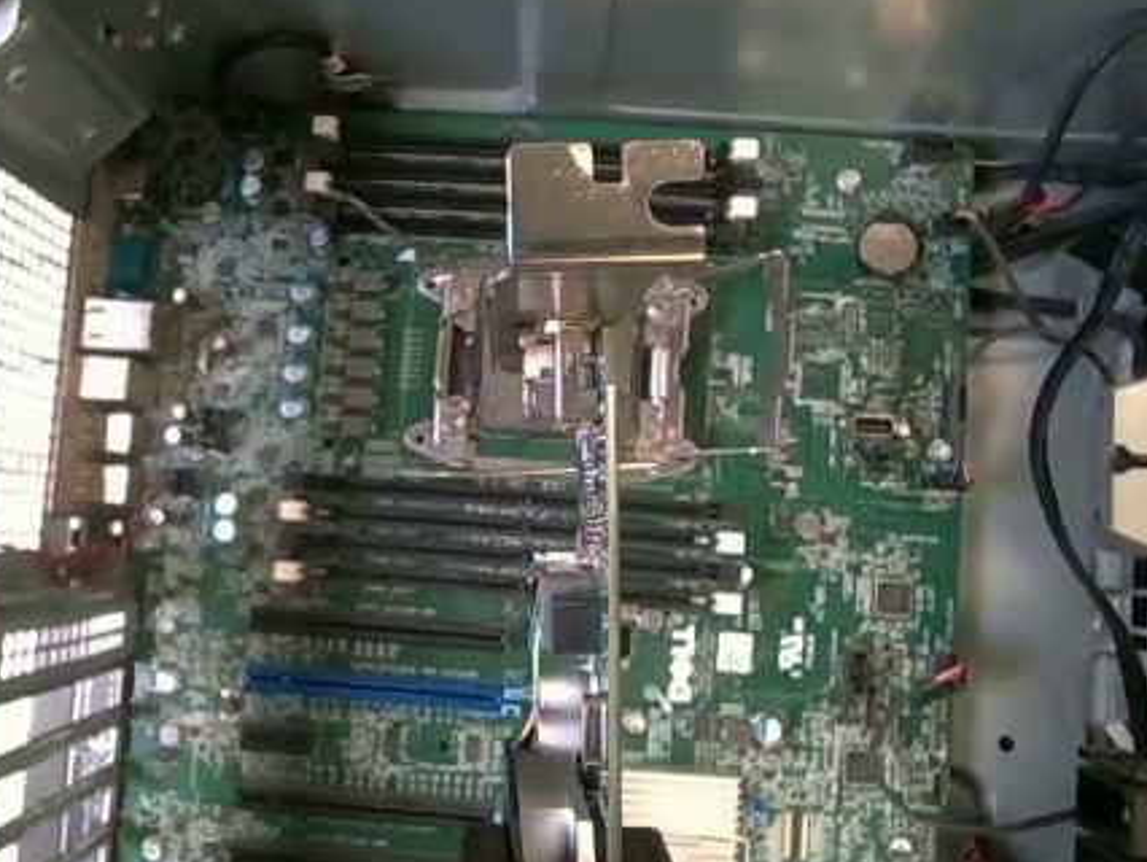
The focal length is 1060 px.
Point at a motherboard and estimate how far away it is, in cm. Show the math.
Pixel: (362, 491)
Opposite edges: (132, 547), (956, 556)
Size in the image = √((956 − 132)² + (556 − 547)²) = 824 px
Actual size ≈ 28.7 cm
Distance = focal length × actual size / size in the image = 1060 × 28.7 / 824 = 36.9 cm
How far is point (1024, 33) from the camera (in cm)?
29.2
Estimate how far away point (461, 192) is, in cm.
38.1
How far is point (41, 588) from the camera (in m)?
0.32
